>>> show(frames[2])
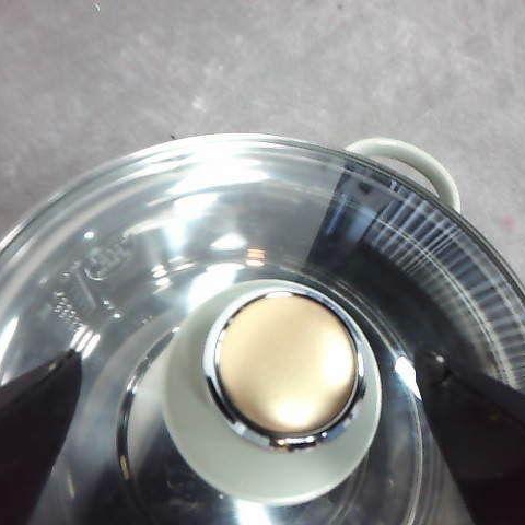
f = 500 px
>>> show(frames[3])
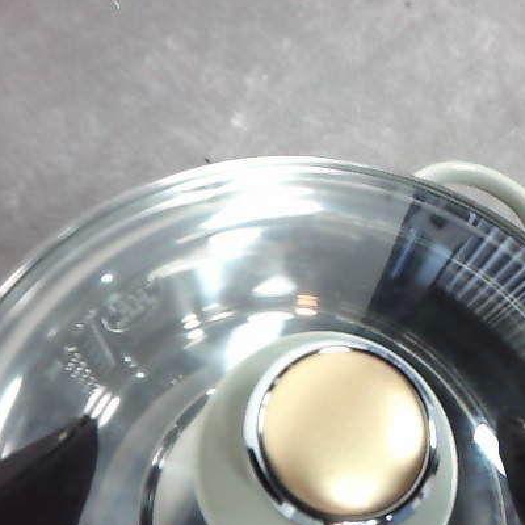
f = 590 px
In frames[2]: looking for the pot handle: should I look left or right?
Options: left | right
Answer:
right
